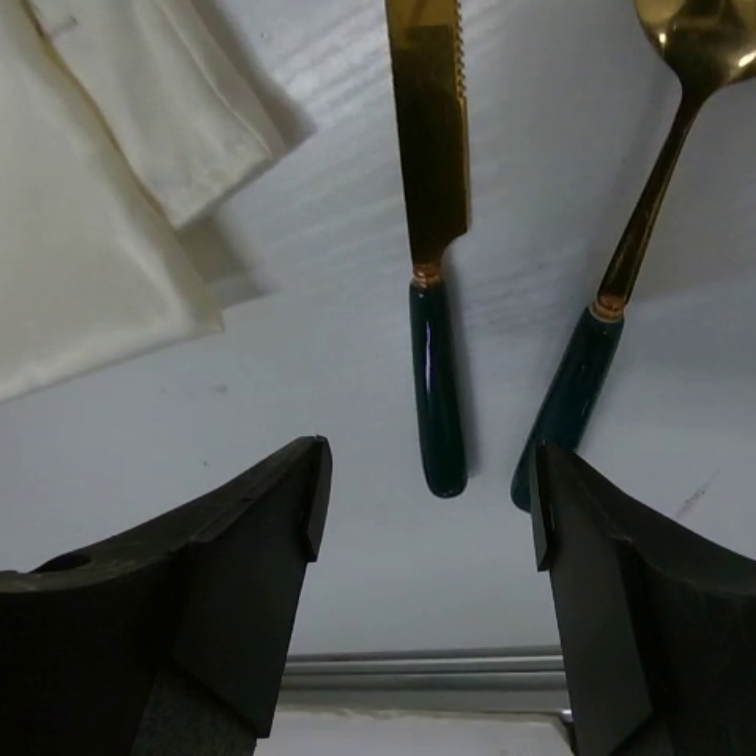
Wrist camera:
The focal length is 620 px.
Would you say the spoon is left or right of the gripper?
Right.
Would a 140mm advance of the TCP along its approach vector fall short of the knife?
No.
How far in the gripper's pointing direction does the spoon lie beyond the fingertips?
42mm.
